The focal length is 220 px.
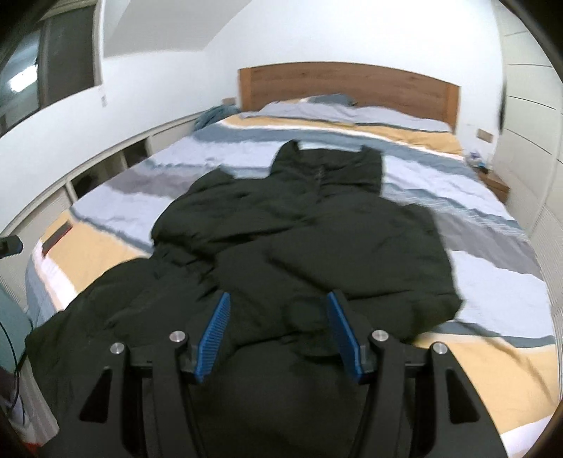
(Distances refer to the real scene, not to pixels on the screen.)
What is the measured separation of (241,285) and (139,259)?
20.8cm

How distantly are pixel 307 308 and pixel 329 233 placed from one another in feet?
0.27

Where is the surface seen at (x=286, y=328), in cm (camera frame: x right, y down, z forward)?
(0.7, 8.0, 17.6)

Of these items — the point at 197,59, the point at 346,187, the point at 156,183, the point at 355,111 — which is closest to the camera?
the point at 346,187

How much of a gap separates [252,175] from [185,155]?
463 millimetres

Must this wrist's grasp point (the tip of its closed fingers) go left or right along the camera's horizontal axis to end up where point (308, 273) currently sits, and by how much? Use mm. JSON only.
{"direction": "right", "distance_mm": 26}

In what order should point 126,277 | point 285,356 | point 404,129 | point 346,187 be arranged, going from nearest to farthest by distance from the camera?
point 285,356
point 126,277
point 346,187
point 404,129

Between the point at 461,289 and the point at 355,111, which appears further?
the point at 355,111

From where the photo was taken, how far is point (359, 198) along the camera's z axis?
398 mm

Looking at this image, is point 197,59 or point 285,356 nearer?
point 285,356

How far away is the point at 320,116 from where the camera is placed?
48.61 inches

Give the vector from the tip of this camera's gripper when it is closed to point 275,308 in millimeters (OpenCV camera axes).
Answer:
(-4, 26, 52)

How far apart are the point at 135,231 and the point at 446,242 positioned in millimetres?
691

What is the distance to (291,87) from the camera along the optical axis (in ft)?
4.68

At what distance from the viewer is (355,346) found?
69 mm

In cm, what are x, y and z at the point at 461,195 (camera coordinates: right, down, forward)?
(59.2, -13.4, 50.7)

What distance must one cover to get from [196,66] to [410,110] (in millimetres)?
1894

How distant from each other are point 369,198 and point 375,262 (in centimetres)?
24.7

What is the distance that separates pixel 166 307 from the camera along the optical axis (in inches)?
8.13

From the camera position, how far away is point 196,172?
2.243ft

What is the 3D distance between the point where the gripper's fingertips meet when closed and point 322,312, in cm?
6.3

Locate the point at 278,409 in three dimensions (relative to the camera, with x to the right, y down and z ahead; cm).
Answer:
(0.0, 13.3, 12.8)

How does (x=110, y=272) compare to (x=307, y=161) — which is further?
(x=307, y=161)

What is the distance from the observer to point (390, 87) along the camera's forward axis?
1.11 metres

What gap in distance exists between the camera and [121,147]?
1.23 metres

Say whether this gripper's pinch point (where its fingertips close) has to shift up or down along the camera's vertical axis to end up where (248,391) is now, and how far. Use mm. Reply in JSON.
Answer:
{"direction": "down", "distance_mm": 86}

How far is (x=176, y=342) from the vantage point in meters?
0.07
